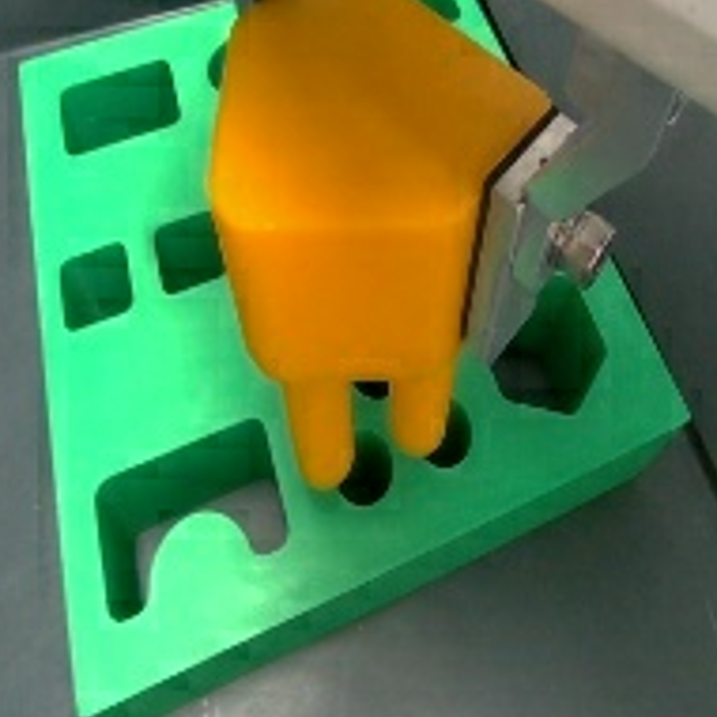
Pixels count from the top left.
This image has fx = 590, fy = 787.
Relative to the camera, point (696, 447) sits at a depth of 27.5 centimeters.
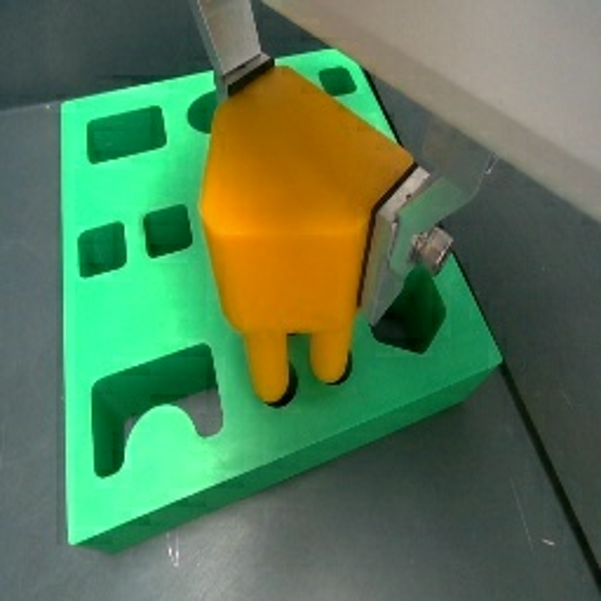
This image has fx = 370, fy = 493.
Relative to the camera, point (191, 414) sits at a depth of 23.1 centimeters.
